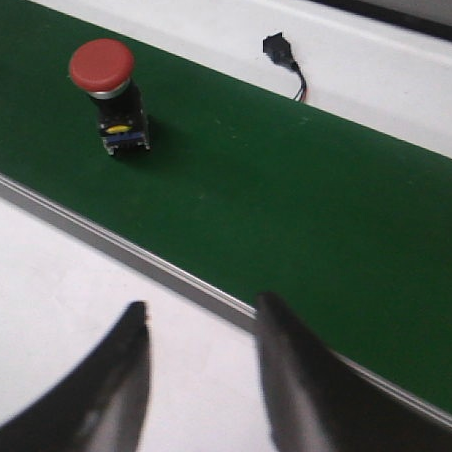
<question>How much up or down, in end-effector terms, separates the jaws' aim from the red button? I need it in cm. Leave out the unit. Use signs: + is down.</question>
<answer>-4.6</answer>
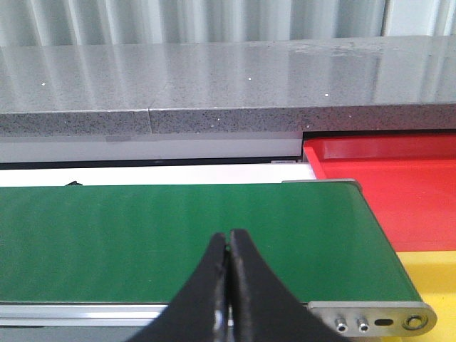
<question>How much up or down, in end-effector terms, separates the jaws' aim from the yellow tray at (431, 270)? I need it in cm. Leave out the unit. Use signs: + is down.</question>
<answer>12.7</answer>
